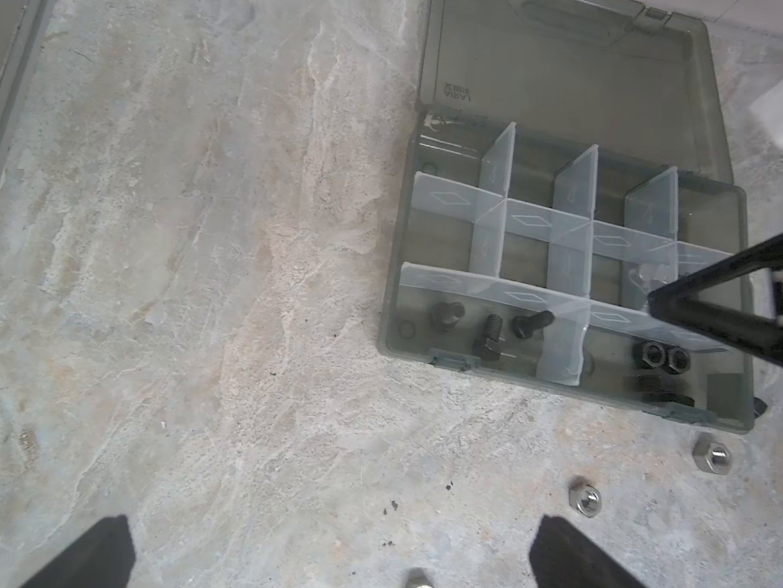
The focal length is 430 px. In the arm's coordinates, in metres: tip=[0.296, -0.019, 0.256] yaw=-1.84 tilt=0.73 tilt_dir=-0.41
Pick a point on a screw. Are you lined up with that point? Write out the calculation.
Screw: at (527, 324)
Going straight down, the gripper lands at: (288, 448)
Error right in the picture ≈ 0.202 m
Error up in the picture ≈ 0.091 m
Picture right, in the arm's axes = (cos(yaw), sin(yaw)) = (cos(-1.84), sin(-1.84)) = (-0.266, -0.964)
Picture up, in the arm's axes = (-sin(yaw), cos(yaw)) = (0.964, -0.266)
Move = error right × picture right + error up × picture up = 0.202 × (-0.266, -0.964) + 0.091 × (0.964, -0.266) = (0.034, -0.219) m
Goal = tip + move = (0.296, -0.019) + (0.034, -0.219) = (0.330, -0.238) m
Length of the move = √(0.034² + (-0.219)²) = 0.222 m
Lined up (within 0.02 m)? 0.222 ≥ 0.02, so no
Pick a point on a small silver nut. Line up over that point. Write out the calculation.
Small silver nut: at (710, 452)
Going straight down, the gripper lands at: (288, 448)
Error right in the picture ≈ 0.359 m
Error up in the picture ≈ -0.010 m
Picture right, in the arm's axes = (cos(yaw), sin(yaw)) = (cos(-1.84), sin(-1.84)) = (-0.266, -0.964)
Picture up, in the arm's axes = (-sin(yaw), cos(yaw)) = (0.964, -0.266)
Move = error right × picture right + error up × picture up = 0.359 × (-0.266, -0.964) + (-0.010) × (0.964, -0.266) = (-0.105, -0.343) m
Goal = tip + move = (0.296, -0.019) + (-0.105, -0.343) = (0.191, -0.362) m
Length of the move = √((-0.105)² + (-0.343)²) = 0.359 m
Already lined up (within 0.02 m)? 0.359 ≥ 0.02, so no
